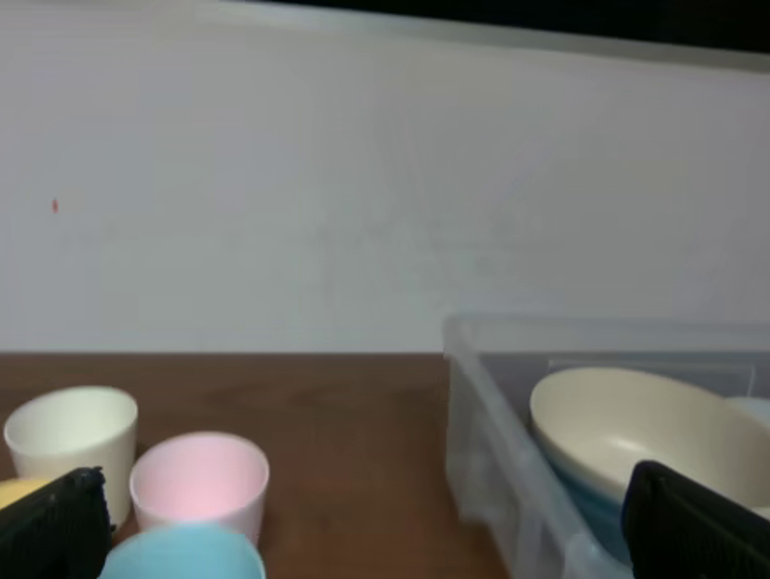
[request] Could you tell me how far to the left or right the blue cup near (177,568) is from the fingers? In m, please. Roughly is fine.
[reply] Left 0.09 m
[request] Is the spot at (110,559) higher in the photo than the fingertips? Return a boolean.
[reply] False
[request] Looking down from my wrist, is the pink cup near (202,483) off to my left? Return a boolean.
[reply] True
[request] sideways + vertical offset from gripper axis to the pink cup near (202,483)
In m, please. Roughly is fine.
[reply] Left 0.10 m / down 0.19 m
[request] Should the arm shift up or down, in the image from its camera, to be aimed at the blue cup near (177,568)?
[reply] Down
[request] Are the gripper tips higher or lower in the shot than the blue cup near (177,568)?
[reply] Higher
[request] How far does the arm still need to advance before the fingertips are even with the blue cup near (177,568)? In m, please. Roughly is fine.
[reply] 0.12 m
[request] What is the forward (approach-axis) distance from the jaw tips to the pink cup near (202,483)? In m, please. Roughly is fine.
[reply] 0.19 m
